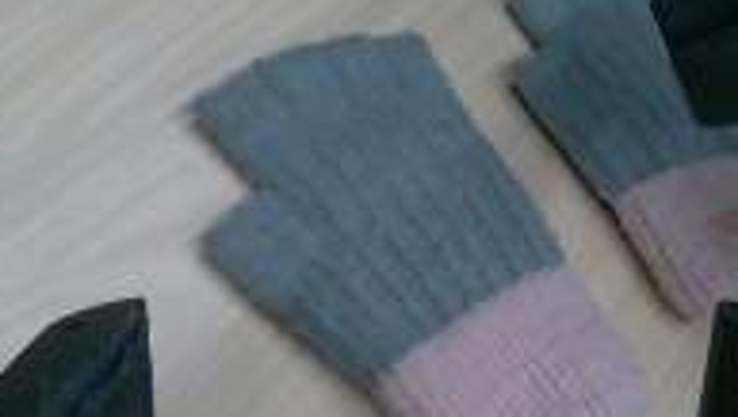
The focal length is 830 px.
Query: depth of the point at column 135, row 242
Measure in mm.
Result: Roughly 233 millimetres from the viewpoint.
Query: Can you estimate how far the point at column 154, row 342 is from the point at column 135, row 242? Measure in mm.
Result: I'd say 31 millimetres.
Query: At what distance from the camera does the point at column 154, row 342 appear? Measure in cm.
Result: I'd estimate 21.9 centimetres.
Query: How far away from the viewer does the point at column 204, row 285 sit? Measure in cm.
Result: Around 23.4 centimetres.
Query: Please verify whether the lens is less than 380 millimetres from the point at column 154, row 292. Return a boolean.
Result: true
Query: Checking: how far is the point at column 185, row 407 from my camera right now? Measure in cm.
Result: Roughly 21.3 centimetres from the viewpoint.
